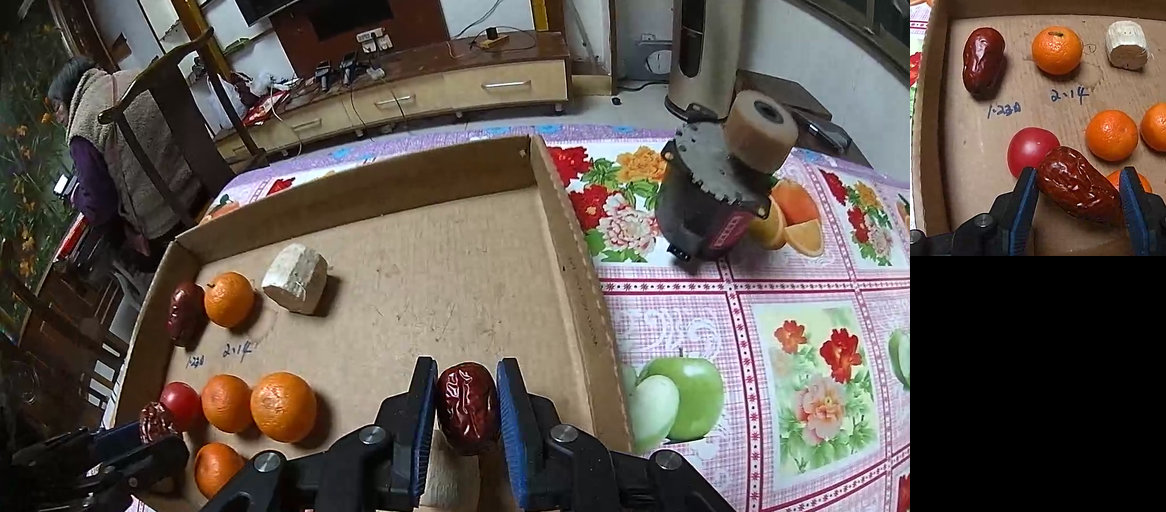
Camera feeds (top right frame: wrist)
1. Q: distance between the spot at pixel x=989, y=113 and the wrinkled red date at x=1079, y=188?
0.086 m.
2. Estimate the distance between the camera and the wrinkled red date at x=1079, y=188.
0.104 m.
3. Please compute the straight-line distance between the spot at pixel x=1135, y=199 and the mandarin at x=1057, y=50.
0.110 m.
4. Distance of the mandarin at x=1057, y=50 from the lens?
0.158 m.
5. Check whether the distance from the camera to the spot at pixel x=922, y=171 exceeds 0.3 m.
No.
